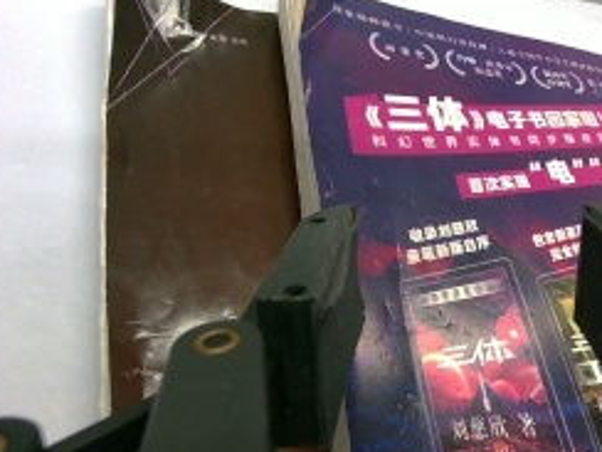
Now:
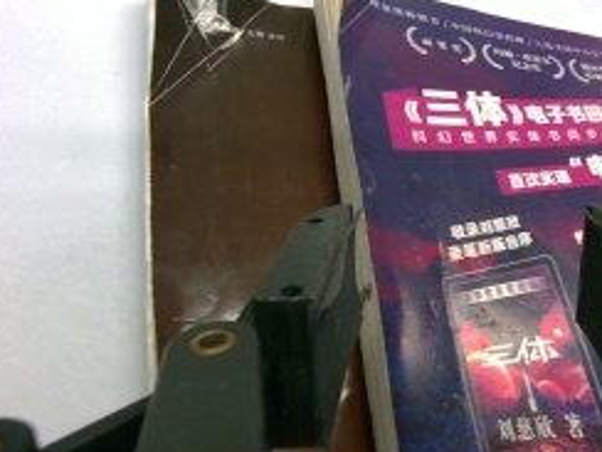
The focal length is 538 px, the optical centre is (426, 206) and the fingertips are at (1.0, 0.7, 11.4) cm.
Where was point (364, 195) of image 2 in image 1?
[322, 199]
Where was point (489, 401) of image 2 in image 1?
[443, 401]
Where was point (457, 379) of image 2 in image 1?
[412, 380]
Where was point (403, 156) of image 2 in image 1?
[363, 161]
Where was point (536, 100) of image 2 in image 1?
[498, 105]
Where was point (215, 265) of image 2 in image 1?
[172, 269]
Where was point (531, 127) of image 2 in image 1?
[492, 132]
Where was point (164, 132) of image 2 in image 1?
[121, 135]
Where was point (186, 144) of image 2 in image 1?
[144, 148]
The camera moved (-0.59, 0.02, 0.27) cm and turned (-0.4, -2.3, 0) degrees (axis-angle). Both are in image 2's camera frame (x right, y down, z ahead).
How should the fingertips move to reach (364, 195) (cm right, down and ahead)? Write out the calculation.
Match in image 1: (322, 199)
Lens distortion: small
Without the rotation = (322, 199) rotated by (0.4, 2.3, 0) degrees = (344, 195)
Disparity in x = 344 − 364 = -20 px
Pixels from centre = 344 − 426 = -82 px
Depth = (focal length × move right − pixels from centre × move ahead) ÷ disparity = (538 × (-0.59) − (-82) × 0.27) ÷ (-20) = (-317.42 − (-22.14)) ÷ (-20) = -295.28 ÷ (-20) = 14.8 cm
Right of the camera = (x − centre x) × depth ÷ focal length = (364 − 426) × 14.8 ÷ 538 = -1.7 cm
Down from the camera = (y − centre y) × depth ÷ focal length = (195 − 206) × 14.8 ÷ 538 = -0.3 cm
From the fingertips = (right, down, depth) − fingertips = (-1.7, -0.3, 14.8) − (1.0, 0.7, 11.4) = (-2.7, -1.0, 3.4) cm
Is that point where the fingertips would close? no
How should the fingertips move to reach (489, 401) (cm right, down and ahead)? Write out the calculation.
Match in image 1: (443, 401)
Lens distortion: small
Without the rotation = (443, 401) rotated by (0.4, 2.3, 0) degrees = (465, 397)
Disparity in x = 465 − 489 = -24 px
Pixels from centre = 465 − 426 = 39 px
Depth = (focal length × move right − pixels from centre × move ahead) ÷ disparity = (538 × (-0.59) − 39 × 0.27) ÷ (-24) = (-317.42 − 10.53) ÷ (-24) = -327.95 ÷ (-24) = 13.7 cm
Right of the camera = (x − centre x) × depth ÷ focal length = (489 − 426) × 13.7 ÷ 538 = 1.6 cm
Down from the camera = (y − centre y) × depth ÷ focal length = (401 − 206) × 13.7 ÷ 538 = 5.0 cm
From the fingertips = (right, down, depth) − fingertips = (1.6, 5.0, 13.7) − (1.0, 0.7, 11.4) = (0.6, 4.3, 2.3) cm
Is that point where the fingertips would close? no
